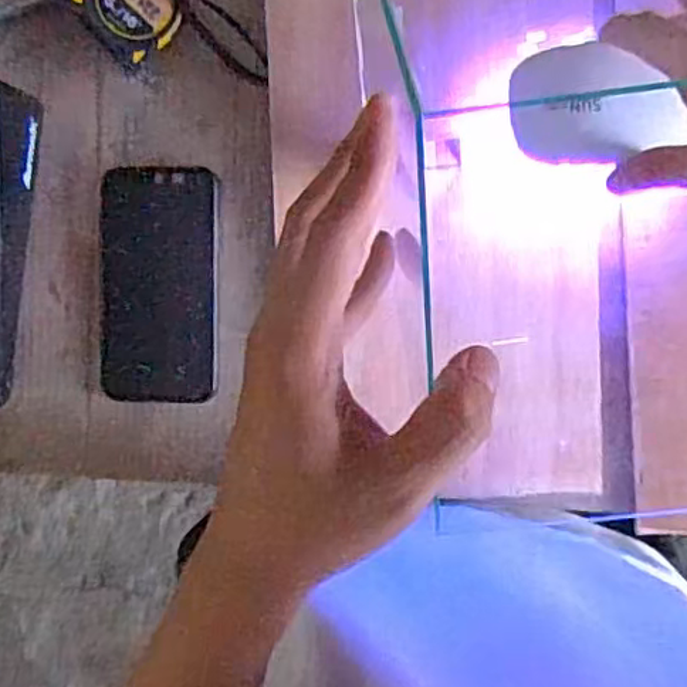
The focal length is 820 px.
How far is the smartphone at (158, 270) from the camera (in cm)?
53.5
